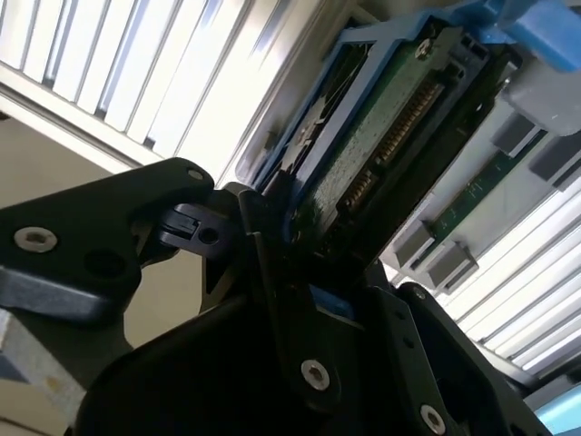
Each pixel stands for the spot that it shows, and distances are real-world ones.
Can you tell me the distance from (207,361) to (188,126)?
23.6 cm

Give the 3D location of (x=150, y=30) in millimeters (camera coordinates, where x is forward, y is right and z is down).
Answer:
(244, -95, -127)

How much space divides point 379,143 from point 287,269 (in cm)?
4.5

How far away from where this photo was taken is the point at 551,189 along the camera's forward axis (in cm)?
26.8

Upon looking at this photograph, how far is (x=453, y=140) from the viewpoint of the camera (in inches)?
3.84

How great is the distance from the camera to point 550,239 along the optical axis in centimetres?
29.1

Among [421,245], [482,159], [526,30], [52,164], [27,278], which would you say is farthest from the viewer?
[52,164]

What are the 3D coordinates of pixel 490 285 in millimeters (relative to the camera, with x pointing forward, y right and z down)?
(318, 180, 62)

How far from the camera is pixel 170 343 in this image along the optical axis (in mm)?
67

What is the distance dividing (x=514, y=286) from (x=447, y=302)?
0.192 feet

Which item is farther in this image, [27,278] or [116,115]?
[116,115]

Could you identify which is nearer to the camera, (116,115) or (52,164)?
(116,115)

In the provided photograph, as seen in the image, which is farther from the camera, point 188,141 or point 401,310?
point 188,141

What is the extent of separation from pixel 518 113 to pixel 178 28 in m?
0.236

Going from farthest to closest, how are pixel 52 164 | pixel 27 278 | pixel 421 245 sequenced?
pixel 52 164 → pixel 421 245 → pixel 27 278

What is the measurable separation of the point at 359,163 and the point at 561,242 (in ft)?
0.905

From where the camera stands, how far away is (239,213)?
0.115 m

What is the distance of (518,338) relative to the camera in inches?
13.64

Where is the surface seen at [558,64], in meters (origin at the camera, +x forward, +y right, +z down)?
(0.083, 0.063, -0.035)

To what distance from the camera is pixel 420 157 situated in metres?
0.101

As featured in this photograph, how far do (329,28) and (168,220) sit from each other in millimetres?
190

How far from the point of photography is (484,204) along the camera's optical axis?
0.894 ft

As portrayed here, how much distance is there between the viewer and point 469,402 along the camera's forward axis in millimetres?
87
